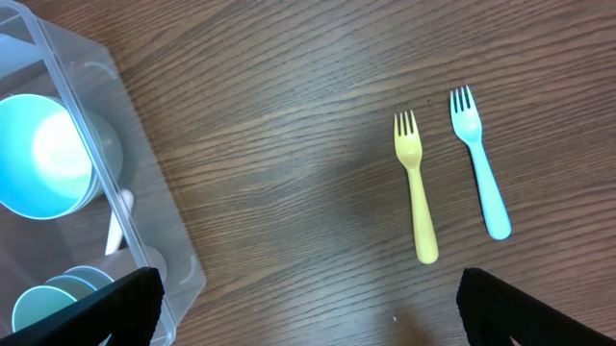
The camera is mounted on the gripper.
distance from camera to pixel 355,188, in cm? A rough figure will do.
33 centimeters
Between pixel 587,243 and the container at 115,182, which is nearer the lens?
the container at 115,182
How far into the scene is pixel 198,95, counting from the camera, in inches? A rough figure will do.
13 inches
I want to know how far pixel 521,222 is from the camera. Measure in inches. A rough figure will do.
12 inches
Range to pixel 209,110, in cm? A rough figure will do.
34 centimeters
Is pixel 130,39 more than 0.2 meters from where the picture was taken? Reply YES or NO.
YES
